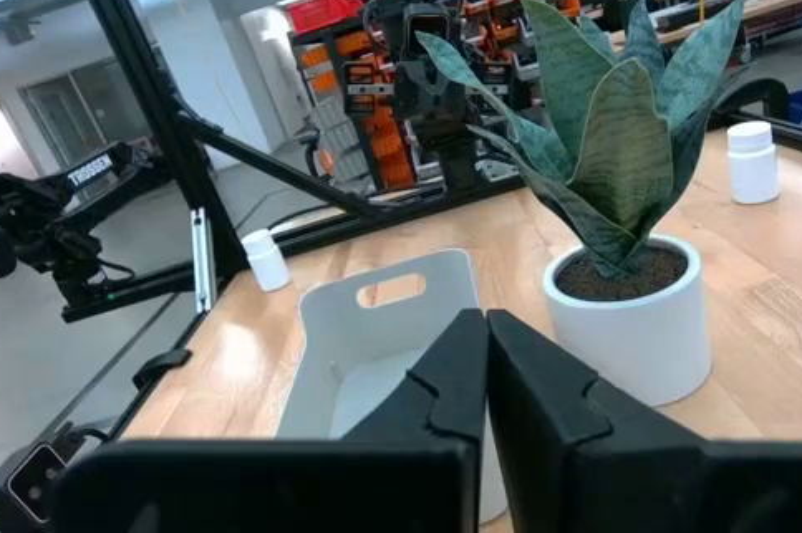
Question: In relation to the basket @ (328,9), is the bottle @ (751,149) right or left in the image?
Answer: Right

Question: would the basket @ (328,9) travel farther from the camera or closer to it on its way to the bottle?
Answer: Closer

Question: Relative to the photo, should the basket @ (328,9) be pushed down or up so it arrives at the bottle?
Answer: Down

